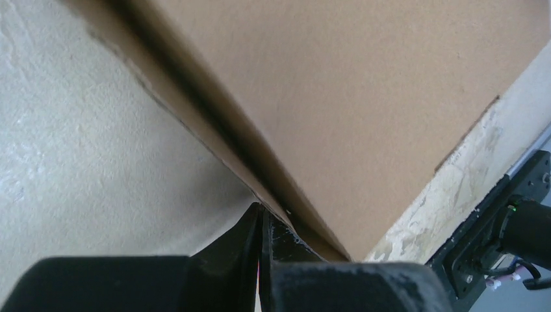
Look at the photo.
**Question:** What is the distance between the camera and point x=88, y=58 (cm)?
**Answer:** approx. 11.0 cm

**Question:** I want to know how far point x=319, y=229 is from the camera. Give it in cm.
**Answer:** approx. 11.8 cm

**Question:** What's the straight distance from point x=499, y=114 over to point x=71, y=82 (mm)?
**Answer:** approx. 348 mm

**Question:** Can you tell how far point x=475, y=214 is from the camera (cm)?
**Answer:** approx. 29.9 cm

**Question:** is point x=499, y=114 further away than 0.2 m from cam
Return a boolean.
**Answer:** true

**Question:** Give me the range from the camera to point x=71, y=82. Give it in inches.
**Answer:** approx. 4.3 in

